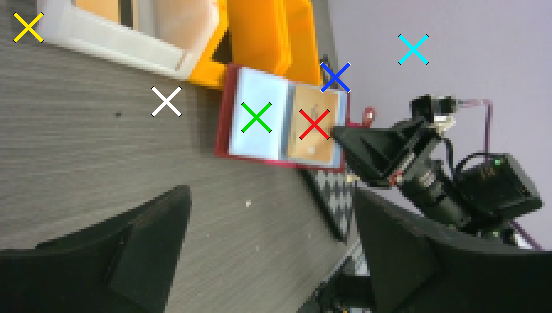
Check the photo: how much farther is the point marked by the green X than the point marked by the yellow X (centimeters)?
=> 11.2 centimeters
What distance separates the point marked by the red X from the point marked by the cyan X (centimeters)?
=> 57.4 centimeters
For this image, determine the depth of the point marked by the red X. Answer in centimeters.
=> 33.1 centimeters
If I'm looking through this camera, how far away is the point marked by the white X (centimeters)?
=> 28.9 centimeters
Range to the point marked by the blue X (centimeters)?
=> 79.2 centimeters
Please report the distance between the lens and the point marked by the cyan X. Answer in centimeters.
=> 74.1 centimeters
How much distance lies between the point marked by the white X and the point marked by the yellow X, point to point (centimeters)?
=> 11.6 centimeters
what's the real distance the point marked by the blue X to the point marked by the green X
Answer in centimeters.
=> 54.9 centimeters
